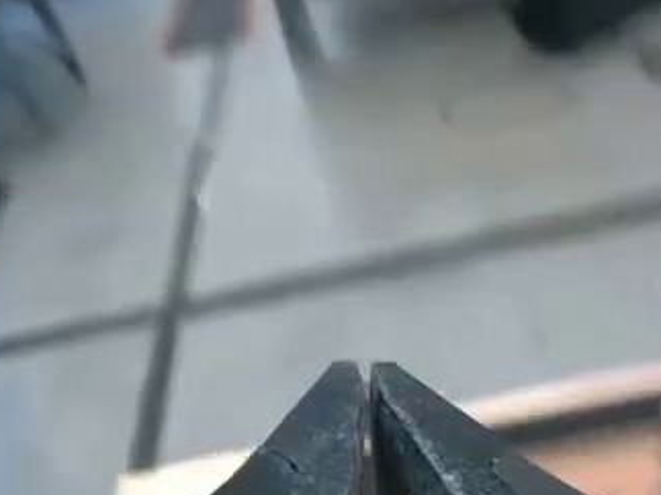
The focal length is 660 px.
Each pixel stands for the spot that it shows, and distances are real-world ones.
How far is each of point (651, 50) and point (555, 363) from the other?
1.33 m

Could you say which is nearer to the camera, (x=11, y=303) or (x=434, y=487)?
(x=434, y=487)

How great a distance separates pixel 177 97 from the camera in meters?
2.93

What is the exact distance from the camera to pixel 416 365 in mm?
1550

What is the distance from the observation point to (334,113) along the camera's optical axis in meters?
2.48

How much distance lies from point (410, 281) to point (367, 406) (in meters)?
1.69

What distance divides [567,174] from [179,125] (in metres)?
1.56

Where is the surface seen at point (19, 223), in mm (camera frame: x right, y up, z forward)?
(-1196, 90, 2498)

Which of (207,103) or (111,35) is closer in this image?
(207,103)

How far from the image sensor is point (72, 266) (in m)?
2.19

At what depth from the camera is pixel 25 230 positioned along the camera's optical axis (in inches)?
96.28

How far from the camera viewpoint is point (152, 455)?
1.54 metres

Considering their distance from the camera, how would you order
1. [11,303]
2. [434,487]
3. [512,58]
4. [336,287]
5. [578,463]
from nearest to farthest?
[434,487]
[578,463]
[336,287]
[11,303]
[512,58]

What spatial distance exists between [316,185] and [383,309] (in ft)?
2.04

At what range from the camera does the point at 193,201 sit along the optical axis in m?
2.29

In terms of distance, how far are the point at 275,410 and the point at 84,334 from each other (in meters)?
0.71

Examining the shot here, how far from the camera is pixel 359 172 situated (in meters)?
2.17

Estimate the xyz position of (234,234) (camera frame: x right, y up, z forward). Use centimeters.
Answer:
(-30.6, 4.1, 209.2)

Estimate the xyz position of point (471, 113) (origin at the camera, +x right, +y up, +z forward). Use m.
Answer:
(0.467, 0.445, 2.249)

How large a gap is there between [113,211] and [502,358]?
1515 mm

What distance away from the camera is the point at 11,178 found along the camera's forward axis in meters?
2.79

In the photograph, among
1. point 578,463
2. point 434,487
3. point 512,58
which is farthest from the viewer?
point 512,58

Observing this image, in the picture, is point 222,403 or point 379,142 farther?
point 379,142
